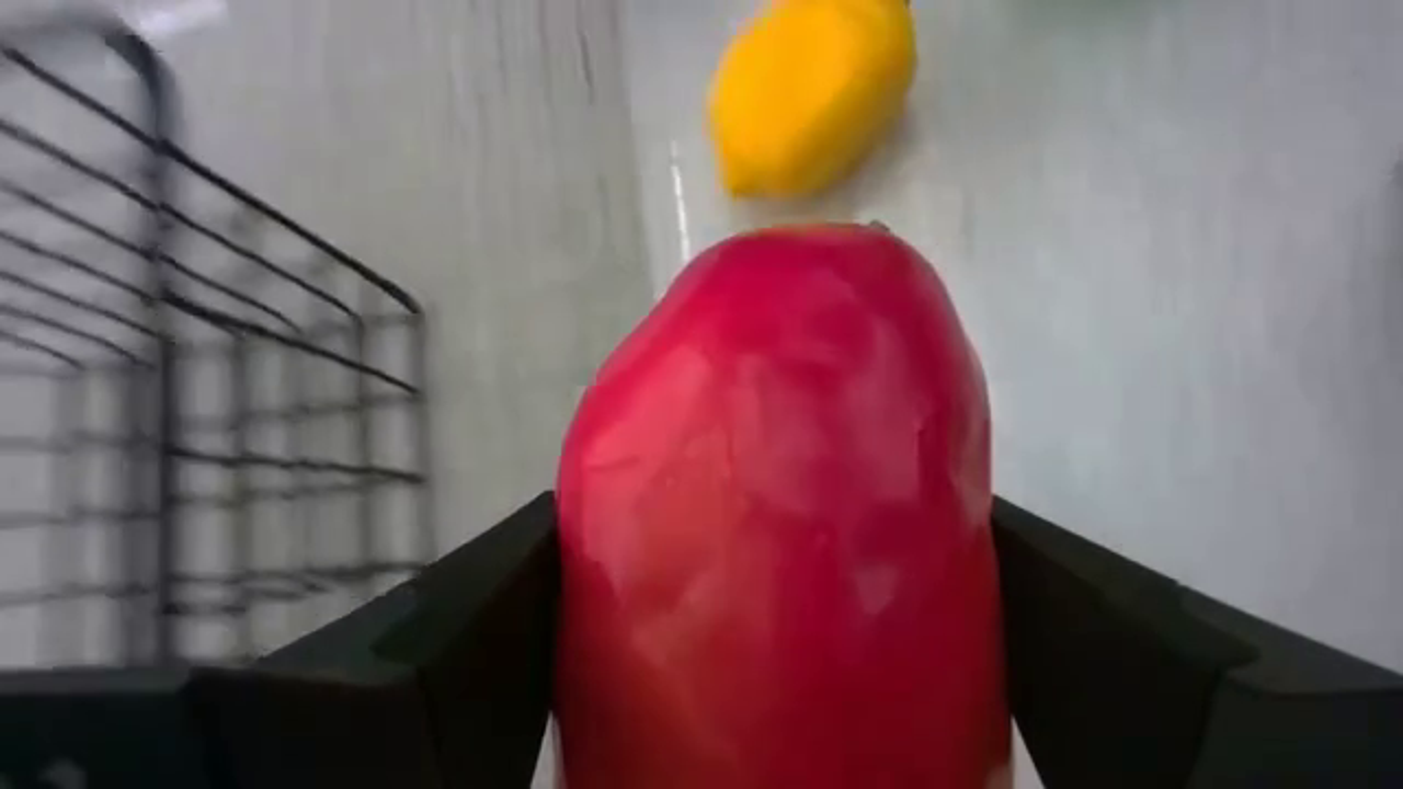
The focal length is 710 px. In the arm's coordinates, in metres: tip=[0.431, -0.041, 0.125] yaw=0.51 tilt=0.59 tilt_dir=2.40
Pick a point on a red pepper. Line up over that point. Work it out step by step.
Red pepper: pixel (781, 527)
Where the gripper would land: (773, 524)
Error right in the image ≈ 0.005 m
Error up in the image ≈ -0.002 m
Image right, in the arm's axes = (cos(yaw), sin(yaw)) = (cos(0.51), sin(0.51)) = (0.873, 0.488)
Image up, in the arm's axes = (-sin(yaw), cos(yaw)) = (-0.488, 0.873)
Move = error right · image right + error up · image up = 0.005 · (0.873, 0.488) + (-0.002) · (-0.488, 0.873) = (0.005, 0.001) m
Target = tip + move = (0.431, -0.041) + (0.005, 0.001) = (0.436, -0.040) m
Length of the move = √(0.005² + 0.001²) = 0.005 m
Lined up before the move (within 0.02 m)? 0.005 < 0.02, so yes
